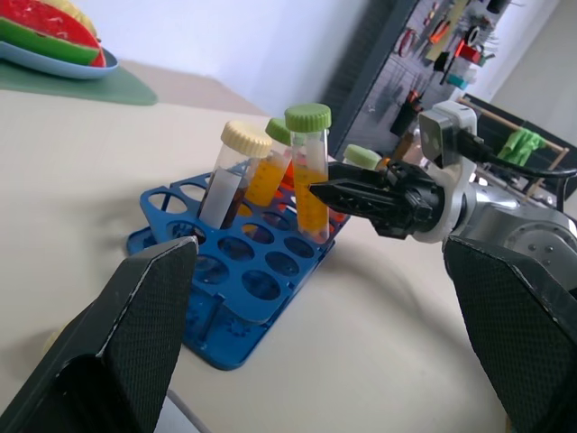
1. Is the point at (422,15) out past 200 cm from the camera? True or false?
false
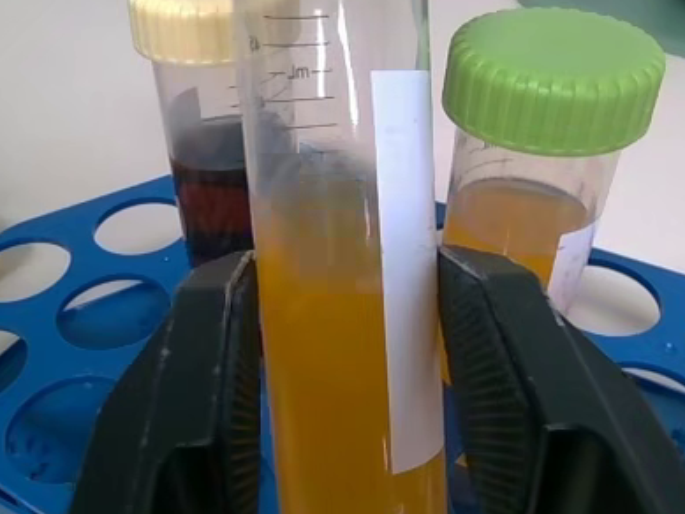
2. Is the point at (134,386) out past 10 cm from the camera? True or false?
false
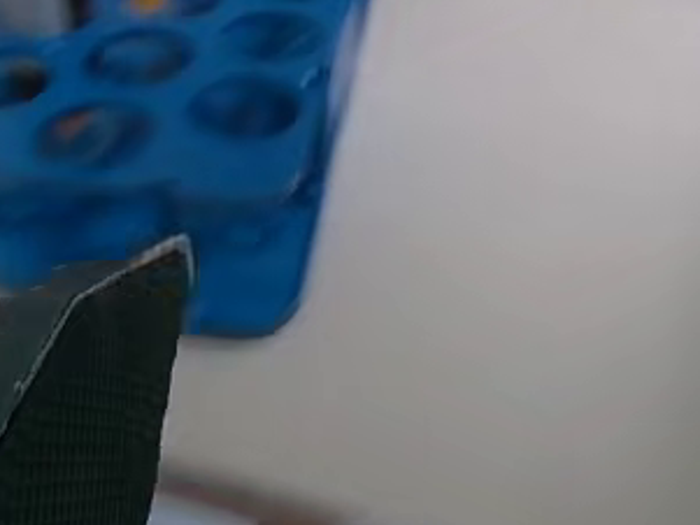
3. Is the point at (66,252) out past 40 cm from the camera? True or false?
false
